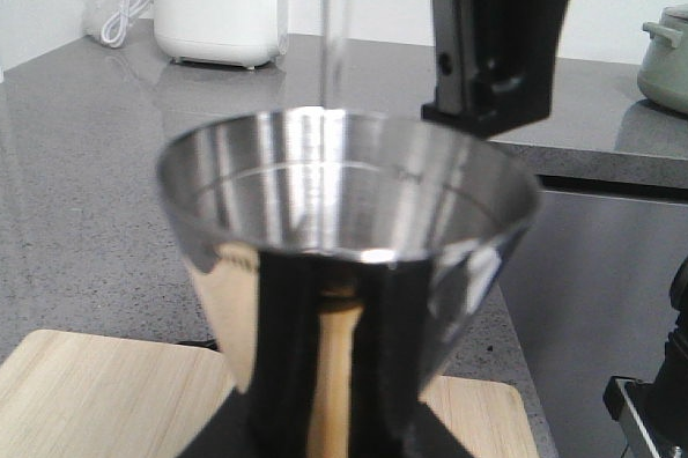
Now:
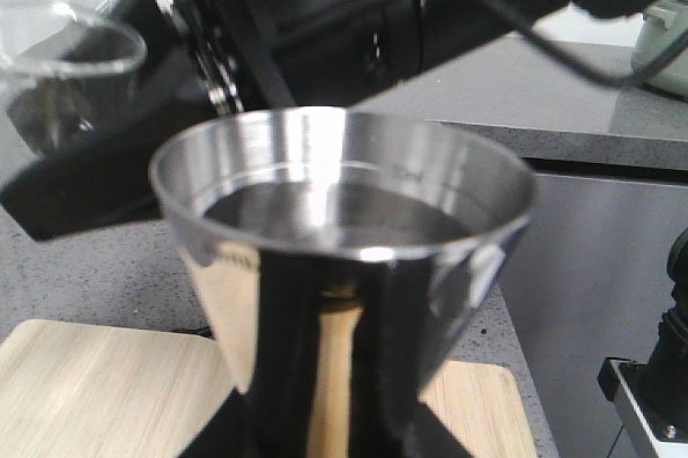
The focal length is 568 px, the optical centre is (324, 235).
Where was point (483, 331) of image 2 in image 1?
[490, 348]
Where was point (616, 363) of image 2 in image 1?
[622, 382]
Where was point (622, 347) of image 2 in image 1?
[628, 366]
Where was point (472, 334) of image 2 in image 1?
[479, 351]
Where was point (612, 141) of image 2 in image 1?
[618, 159]
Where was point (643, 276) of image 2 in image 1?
[649, 295]
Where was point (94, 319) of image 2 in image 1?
[102, 330]
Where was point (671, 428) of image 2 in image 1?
[676, 449]
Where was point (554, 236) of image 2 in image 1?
[560, 253]
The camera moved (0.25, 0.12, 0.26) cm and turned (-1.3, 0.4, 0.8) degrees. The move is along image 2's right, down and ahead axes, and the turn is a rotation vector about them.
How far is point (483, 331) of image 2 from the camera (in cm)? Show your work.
Match in image 1: (490, 348)
Lens distortion: small
Corrected for the turn = (490, 348) rotated by (1.3, -0.4, -0.8) degrees = (486, 332)
Parallax in x = 486 - 483 = 3 px, too small to triangulate
Depth ≈ 37.9 cm
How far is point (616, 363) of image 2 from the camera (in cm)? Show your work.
Match in image 1: (622, 382)
Lens distortion: small
Corrected for the turn = (622, 382) rotated by (1.3, -0.4, -0.8) degrees = (617, 364)
Parallax in x = 617 - 616 = 1 px, too small to triangulate
Depth ≈ 48.5 cm
